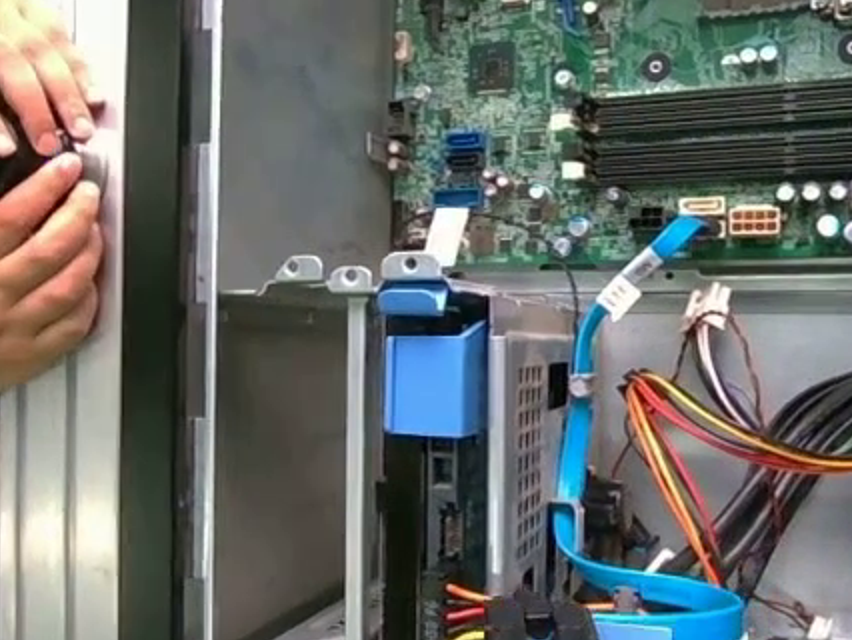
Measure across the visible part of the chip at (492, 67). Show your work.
Physical span ≈ 2.2 cm
Edges: (492, 43), (492, 93)
Span in the image = 93 - 43 = 50 px
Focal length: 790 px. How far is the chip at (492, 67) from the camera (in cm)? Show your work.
Depth = focal length × physical span / span in the image = 790 × 2.2 / 50 = 34.8 cm
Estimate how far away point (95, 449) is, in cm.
44.8
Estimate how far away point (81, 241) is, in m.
0.424
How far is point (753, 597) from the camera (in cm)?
30.3
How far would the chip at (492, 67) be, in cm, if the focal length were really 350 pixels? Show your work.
Depth = focal length × physical span / span in the image = 350 × 2.2 / 50 = 15.4 cm
